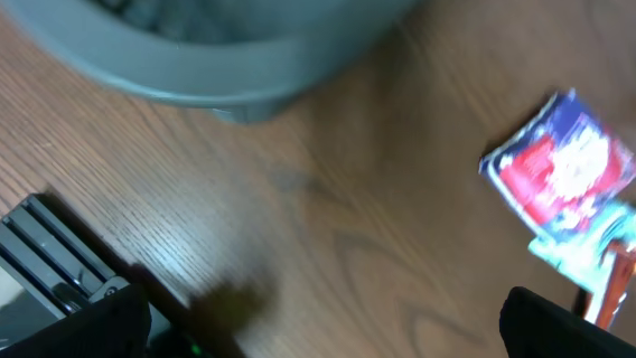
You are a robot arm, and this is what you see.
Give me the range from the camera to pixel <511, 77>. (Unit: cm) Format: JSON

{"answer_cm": 44.8}

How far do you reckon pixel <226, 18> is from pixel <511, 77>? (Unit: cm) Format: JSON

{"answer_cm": 34.6}

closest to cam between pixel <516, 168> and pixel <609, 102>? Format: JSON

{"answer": "pixel <516, 168>"}

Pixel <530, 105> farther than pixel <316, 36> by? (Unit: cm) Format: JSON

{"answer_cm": 33.2}

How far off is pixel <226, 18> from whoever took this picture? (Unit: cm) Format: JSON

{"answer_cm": 38.3}

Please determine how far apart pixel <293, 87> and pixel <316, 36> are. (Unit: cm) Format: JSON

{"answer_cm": 1.9}

